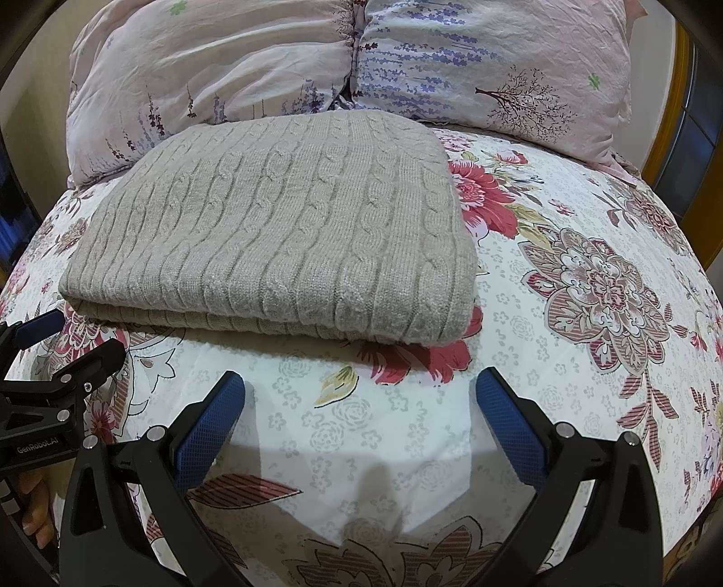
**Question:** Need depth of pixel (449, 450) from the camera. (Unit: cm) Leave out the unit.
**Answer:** 8.8

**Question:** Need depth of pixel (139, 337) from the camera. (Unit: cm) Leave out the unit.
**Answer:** 11.8

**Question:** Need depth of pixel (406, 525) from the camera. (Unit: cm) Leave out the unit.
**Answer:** 7.2

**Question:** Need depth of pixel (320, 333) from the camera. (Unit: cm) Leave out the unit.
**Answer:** 11.2

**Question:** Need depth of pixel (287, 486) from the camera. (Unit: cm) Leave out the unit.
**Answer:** 8.2

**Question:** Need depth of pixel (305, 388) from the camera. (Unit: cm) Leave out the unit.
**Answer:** 10.5

